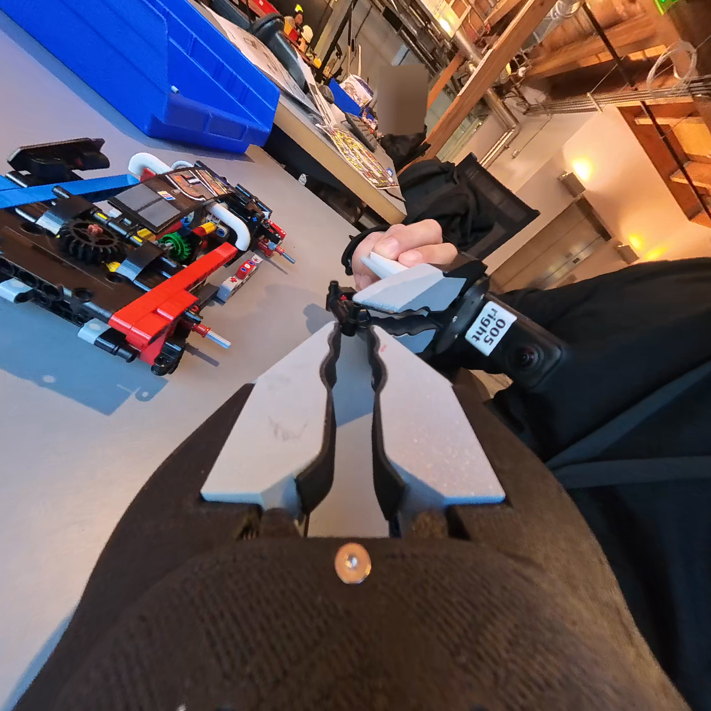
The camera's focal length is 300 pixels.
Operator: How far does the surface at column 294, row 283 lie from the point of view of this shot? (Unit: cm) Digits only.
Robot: 31.9
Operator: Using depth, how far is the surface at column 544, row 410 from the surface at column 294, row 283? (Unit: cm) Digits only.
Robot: 28.2
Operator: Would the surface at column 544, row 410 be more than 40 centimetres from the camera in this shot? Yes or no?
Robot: No
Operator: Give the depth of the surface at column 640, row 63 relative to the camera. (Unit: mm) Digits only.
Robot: 3610
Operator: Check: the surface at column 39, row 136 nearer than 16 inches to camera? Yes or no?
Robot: Yes
